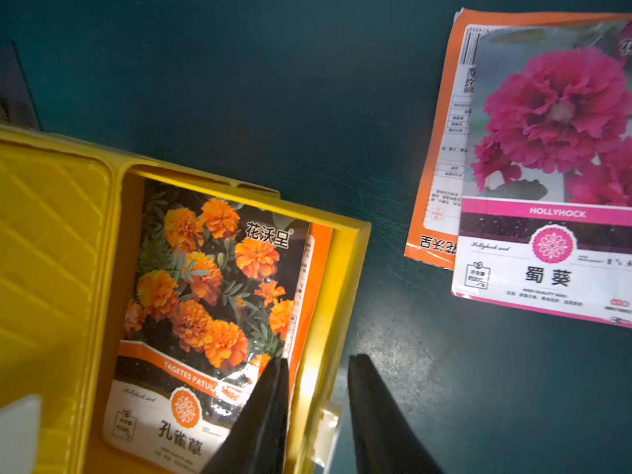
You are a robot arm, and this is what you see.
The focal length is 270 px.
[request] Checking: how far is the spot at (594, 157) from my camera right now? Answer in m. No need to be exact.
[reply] 0.17 m
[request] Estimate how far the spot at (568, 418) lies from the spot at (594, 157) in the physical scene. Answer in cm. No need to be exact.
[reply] 17 cm
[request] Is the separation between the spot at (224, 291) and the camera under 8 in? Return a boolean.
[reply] True
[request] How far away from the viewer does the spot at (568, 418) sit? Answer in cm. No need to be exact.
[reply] 19 cm
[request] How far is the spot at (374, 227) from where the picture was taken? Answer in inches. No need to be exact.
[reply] 9 in
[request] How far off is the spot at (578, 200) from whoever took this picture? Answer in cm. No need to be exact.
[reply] 18 cm
